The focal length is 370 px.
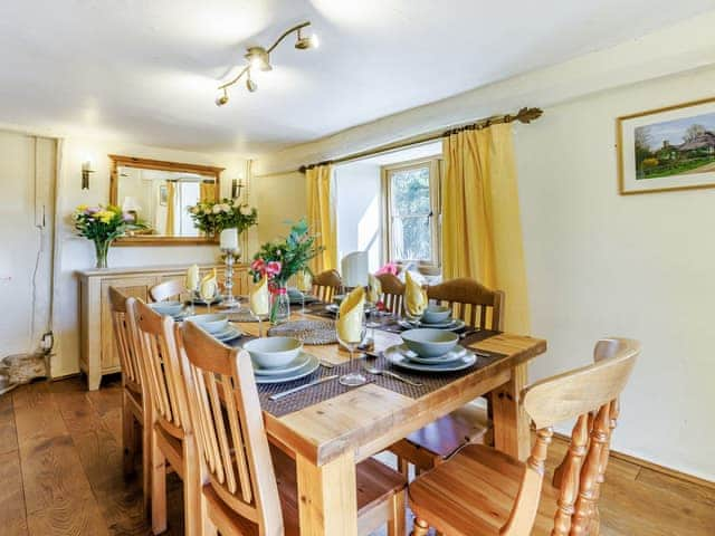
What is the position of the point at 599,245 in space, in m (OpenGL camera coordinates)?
(1.31, 0.12, -2.03)

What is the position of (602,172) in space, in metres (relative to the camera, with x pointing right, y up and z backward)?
(1.31, 0.51, -1.99)

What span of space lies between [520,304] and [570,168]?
82cm

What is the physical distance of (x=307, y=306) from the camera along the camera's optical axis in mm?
2188

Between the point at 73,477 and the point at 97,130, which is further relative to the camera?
the point at 97,130

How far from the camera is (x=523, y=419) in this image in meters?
1.38

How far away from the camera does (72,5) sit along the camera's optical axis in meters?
1.50

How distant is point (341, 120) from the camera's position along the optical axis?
9.75 ft

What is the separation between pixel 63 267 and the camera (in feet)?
10.6

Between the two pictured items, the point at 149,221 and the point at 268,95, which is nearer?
the point at 268,95

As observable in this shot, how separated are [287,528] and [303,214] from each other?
3131 mm

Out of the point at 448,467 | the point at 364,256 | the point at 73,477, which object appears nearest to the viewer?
the point at 448,467

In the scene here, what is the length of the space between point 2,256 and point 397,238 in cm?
332

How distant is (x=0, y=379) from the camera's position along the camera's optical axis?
116 inches

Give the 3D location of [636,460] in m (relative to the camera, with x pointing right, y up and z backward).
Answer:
(1.44, -1.00, -1.93)

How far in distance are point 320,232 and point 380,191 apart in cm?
80

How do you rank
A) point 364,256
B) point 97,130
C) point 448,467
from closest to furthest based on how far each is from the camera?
1. point 448,467
2. point 364,256
3. point 97,130

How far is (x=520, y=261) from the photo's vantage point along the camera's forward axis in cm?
222

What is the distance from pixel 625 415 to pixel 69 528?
2.66 meters

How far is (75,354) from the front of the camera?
10.9 feet

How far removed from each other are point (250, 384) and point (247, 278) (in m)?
3.11

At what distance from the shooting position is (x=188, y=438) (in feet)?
4.03

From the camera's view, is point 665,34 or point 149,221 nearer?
point 665,34
